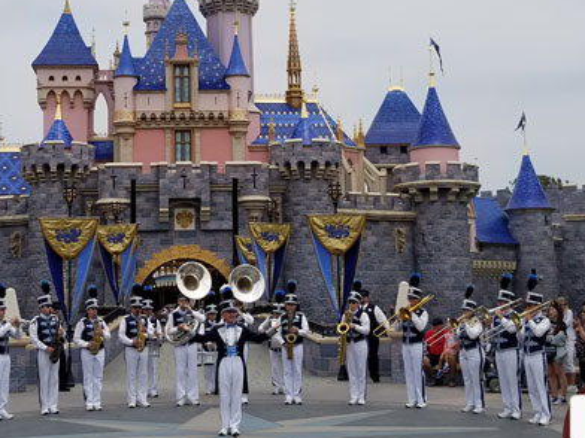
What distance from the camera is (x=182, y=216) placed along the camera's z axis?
105ft

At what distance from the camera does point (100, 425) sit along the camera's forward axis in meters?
12.3

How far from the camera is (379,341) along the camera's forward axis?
18835mm

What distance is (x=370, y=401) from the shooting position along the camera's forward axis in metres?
15.1

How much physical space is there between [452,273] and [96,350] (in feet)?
71.0

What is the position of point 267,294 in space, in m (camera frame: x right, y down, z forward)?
(-0.70, 2.14, 27.74)

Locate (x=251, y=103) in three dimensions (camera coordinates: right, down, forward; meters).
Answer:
(-1.63, -4.60, 38.47)

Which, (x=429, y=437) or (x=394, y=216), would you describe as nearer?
(x=429, y=437)

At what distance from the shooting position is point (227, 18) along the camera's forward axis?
1545 inches

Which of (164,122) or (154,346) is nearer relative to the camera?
(154,346)

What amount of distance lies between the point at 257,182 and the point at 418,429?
69.2ft

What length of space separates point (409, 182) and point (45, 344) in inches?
884

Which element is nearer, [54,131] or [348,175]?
[54,131]

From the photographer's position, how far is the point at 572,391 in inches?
635

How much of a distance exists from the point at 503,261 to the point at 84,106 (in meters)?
18.0

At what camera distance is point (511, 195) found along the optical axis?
44.1 metres

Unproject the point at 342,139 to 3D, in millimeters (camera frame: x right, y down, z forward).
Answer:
(2118, -3390, 41240)

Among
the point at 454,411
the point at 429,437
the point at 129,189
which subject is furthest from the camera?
the point at 129,189

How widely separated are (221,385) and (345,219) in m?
10.2

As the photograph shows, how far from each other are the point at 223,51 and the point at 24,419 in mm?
27805

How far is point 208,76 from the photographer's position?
118 ft

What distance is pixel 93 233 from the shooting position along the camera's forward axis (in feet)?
67.0

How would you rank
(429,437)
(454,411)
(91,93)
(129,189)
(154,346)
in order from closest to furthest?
(429,437)
(454,411)
(154,346)
(129,189)
(91,93)
